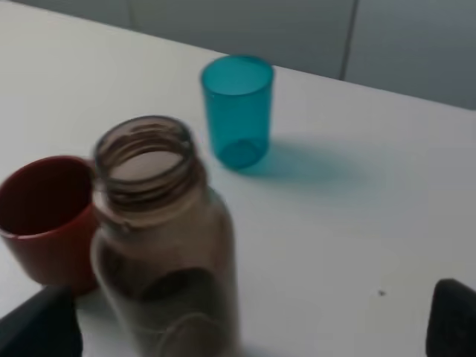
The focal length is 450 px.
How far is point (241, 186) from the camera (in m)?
0.440
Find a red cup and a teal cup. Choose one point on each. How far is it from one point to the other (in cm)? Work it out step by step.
Red cup: pixel (44, 219), depth ~ 36.3 cm
Teal cup: pixel (238, 111), depth ~ 40.5 cm
Gap across the image ~ 18.0 cm
Depth gap = 40.5 - 36.3 = 4.2 cm
Distance = sqrt(gap across the image**2 + depth gap**2) = sqrt(18.0**2 + 4.2**2) = 18.5 cm
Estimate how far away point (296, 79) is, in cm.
54.9
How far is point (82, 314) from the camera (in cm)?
35.9
